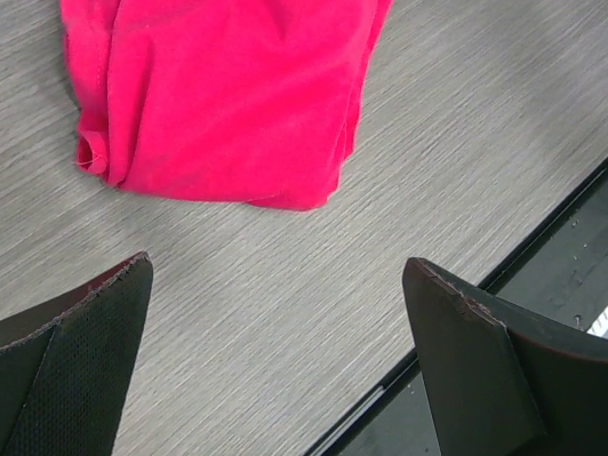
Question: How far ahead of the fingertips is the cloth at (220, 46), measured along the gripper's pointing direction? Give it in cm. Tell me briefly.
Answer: Measured along the approach axis, the fingertips are short of the cloth at (220, 46) by 14.2cm.

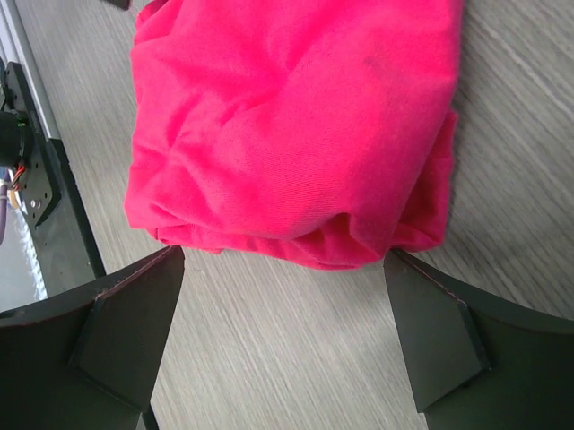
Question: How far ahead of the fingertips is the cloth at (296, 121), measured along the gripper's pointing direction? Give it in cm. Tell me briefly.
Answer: Measured along the approach axis, the fingertips are short of the cloth at (296, 121) by 3.4cm.

